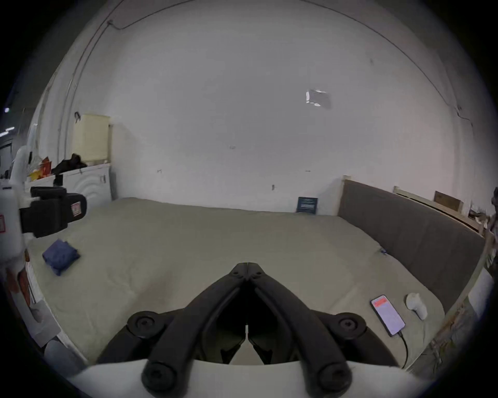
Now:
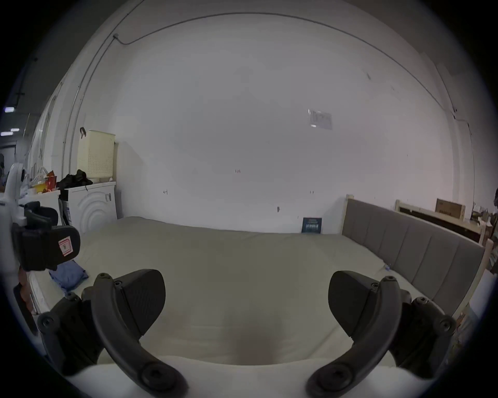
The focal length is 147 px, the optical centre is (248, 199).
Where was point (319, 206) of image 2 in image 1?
[315, 186]
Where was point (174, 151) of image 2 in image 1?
[168, 130]
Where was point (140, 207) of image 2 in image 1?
[135, 188]
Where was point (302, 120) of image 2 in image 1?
[299, 98]
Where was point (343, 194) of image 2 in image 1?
[340, 175]
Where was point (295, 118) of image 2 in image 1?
[292, 96]
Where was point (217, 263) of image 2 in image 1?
[208, 239]
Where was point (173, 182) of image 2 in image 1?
[167, 161]
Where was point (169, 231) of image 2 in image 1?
[163, 210]
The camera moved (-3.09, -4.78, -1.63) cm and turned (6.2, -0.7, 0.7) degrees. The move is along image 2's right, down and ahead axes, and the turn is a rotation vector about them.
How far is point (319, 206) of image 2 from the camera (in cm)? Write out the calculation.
Match in image 1: (315, 186)
Lens distortion: too large to triangulate
Depth ~ 114.3 cm
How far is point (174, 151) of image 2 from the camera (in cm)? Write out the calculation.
Match in image 1: (168, 130)
Lens distortion: too large to triangulate
Depth ~ 111.0 cm
